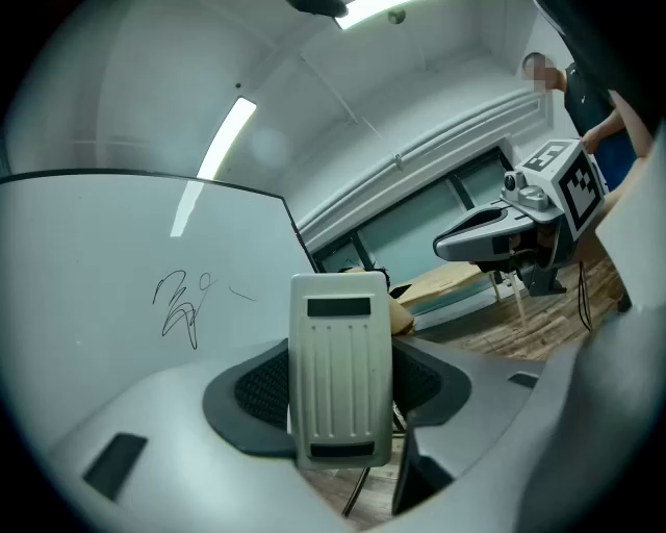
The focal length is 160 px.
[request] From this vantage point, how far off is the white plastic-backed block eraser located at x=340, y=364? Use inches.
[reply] approximately 2.5 inches
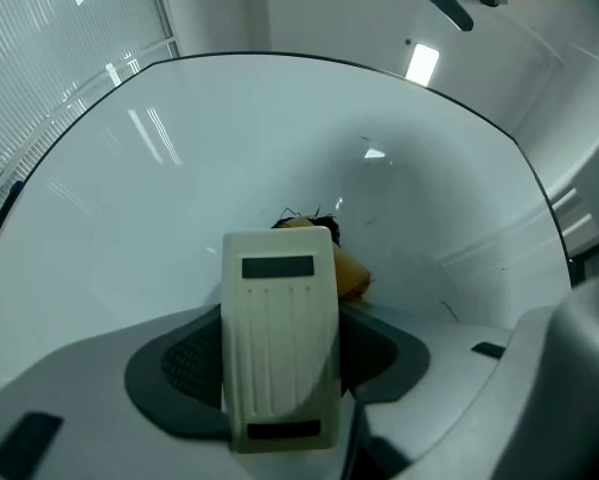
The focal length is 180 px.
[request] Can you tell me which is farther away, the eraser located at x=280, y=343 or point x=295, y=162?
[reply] point x=295, y=162
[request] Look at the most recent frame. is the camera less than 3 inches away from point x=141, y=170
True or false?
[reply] false
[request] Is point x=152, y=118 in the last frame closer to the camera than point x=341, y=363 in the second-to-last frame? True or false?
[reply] false
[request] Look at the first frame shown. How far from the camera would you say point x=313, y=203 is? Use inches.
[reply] approximately 104.8 inches
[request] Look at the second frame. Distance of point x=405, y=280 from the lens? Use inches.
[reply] approximately 5.4 inches
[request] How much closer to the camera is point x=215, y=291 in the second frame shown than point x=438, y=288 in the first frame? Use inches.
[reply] 46.2 inches
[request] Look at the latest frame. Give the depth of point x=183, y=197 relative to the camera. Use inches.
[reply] approximately 5.6 inches
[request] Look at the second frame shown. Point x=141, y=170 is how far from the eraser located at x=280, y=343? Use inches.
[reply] approximately 8.9 inches
